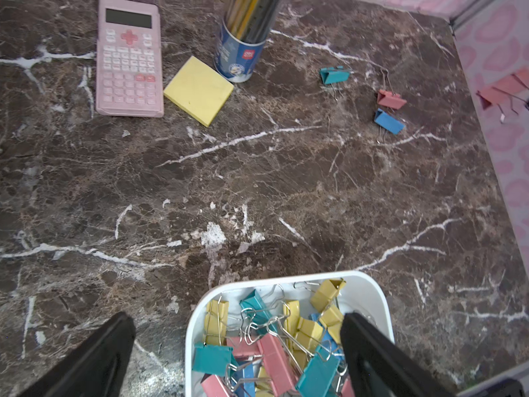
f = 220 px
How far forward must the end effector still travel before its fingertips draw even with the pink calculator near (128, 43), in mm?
About 298mm.
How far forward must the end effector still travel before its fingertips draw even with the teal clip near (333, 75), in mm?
About 379mm.
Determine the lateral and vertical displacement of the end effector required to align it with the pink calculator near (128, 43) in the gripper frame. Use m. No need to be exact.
Left 0.15m; up 0.13m.
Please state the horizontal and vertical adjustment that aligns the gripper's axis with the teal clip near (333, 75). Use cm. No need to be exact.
Right 17cm; up 9cm.
